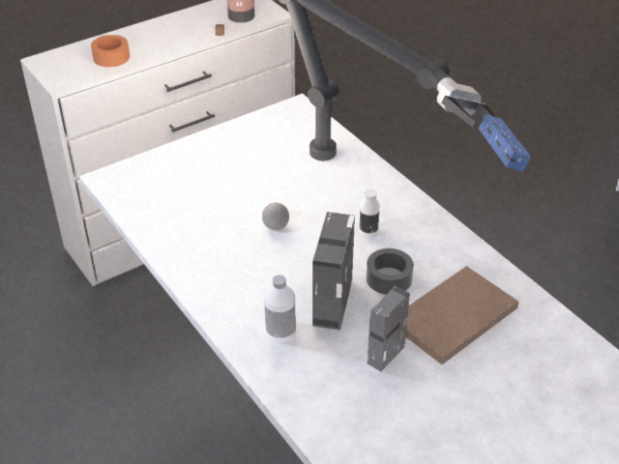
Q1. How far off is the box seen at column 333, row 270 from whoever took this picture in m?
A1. 2.0 metres

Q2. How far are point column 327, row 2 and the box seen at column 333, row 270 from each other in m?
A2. 0.7 metres

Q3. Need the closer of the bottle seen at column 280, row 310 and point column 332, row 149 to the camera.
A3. the bottle seen at column 280, row 310

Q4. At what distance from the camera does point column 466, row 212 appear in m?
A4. 3.5 metres

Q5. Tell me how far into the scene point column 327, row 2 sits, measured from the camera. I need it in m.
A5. 2.3 metres

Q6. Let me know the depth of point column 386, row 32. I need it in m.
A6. 4.5 metres

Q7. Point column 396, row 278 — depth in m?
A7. 2.2 metres

